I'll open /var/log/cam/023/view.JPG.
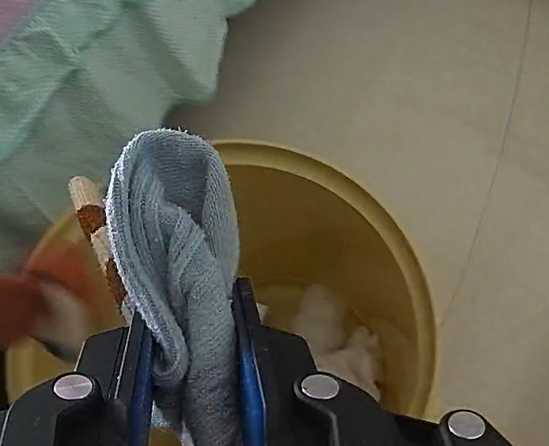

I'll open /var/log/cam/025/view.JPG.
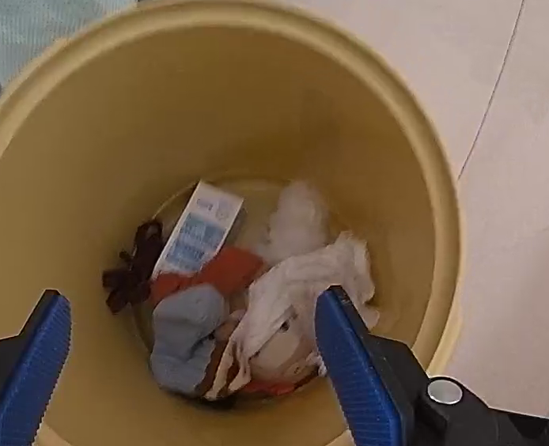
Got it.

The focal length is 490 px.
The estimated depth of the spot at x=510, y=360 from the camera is 46.6 cm.
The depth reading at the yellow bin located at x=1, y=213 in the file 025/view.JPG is 28.1 cm.
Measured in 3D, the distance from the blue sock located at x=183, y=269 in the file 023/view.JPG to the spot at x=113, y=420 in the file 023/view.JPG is 3.9 cm.
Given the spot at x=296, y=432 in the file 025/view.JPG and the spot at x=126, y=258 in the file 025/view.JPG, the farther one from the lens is the spot at x=126, y=258 in the file 025/view.JPG.
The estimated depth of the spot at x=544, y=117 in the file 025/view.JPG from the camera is 52.2 cm.
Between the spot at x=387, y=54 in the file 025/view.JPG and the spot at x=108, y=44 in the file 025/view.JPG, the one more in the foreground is the spot at x=108, y=44 in the file 025/view.JPG.
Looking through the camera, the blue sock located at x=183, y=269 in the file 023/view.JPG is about 10.6 cm away.
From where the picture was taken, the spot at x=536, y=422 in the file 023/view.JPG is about 46.3 cm away.
